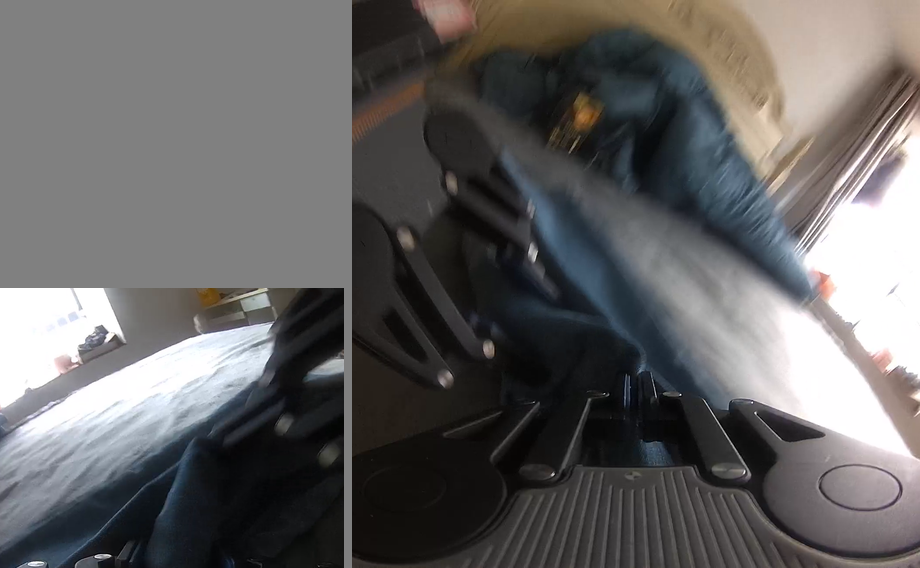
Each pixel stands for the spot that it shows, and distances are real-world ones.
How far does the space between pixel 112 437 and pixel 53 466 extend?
123mm

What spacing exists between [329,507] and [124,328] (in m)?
2.353

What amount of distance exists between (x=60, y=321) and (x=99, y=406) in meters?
2.359

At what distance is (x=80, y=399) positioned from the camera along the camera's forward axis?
1.168 m

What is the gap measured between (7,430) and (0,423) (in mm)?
57

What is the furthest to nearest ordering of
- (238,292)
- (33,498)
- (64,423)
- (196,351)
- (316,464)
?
(238,292) → (196,351) → (64,423) → (33,498) → (316,464)

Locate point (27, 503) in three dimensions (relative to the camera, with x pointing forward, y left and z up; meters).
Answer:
(0.402, 0.213, -0.104)

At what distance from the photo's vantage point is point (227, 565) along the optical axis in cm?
9.5

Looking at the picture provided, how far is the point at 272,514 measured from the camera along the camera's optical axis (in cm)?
15.7

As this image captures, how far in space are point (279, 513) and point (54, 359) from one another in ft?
8.988

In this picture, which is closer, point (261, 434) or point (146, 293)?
point (261, 434)

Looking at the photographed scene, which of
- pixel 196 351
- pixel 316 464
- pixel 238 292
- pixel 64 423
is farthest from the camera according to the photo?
pixel 238 292

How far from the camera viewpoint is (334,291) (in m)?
0.131

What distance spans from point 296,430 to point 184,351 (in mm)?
1159

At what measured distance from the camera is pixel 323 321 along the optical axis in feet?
0.445

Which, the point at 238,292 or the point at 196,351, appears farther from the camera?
the point at 238,292

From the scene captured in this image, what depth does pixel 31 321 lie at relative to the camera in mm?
2626

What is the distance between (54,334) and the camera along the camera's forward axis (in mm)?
2755

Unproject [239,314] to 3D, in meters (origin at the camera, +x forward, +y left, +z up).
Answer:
(2.133, -0.488, 0.856)

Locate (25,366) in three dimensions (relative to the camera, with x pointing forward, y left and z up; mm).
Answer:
(2659, 1387, 629)

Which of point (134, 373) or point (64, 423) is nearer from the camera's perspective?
point (64, 423)

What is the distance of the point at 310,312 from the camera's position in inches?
5.57

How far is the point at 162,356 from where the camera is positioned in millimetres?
1378
